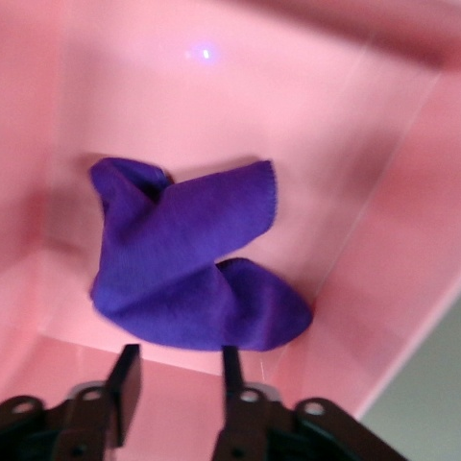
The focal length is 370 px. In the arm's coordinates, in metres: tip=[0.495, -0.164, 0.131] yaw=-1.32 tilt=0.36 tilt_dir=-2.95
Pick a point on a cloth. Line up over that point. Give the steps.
Cloth: at (185, 273)
Where the gripper would land: (191, 266)
Gap right in the picture ≈ -0.005 m
Gap up in the picture ≈ -0.006 m
Picture right, in the arm's axes = (cos(yaw), sin(yaw)) = (cos(-1.32), sin(-1.32)) = (0.248, -0.969)
Picture up, in the arm's axes = (-sin(yaw), cos(yaw)) = (0.969, 0.248)
Move = gap right · picture right + gap up · picture up = -0.005 · (0.248, -0.969) + (-0.006) · (0.969, 0.248) = (-0.007, 0.003) m
New position = tip + move = (0.495, -0.164) + (-0.007, 0.003) = (0.488, -0.161) m
Distance to move = √((-0.007)² + 0.003²) = 0.008 m
Lined up before moving (within 0.02 m)? 0.008 < 0.02, so yes
